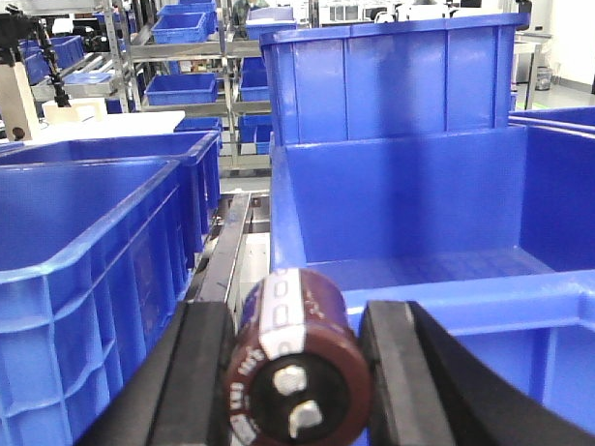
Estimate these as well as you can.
The blue bin at (413, 207) is at a depth of 62.5 cm.
Given the cylindrical capacitor at (298, 362) and the spot at pixel (83, 250), the farther one from the lens is the spot at pixel (83, 250).
The track at (229, 246) lies at roughly 76.2 cm from the camera.
From the camera's viewpoint, the closer of the spot at pixel (490, 250) and the spot at pixel (166, 221) is the spot at pixel (166, 221).
From the viewpoint of this photo, the spot at pixel (546, 148) is 57.6 cm away.
The range from the camera to the spot at pixel (498, 198) is 62.5 cm.
As the crow flies, the cylindrical capacitor at (298, 362) to the spot at pixel (498, 198) is 59.4 cm.
Along the camera's viewing axis, the spot at pixel (470, 272) is 59.3 cm out.
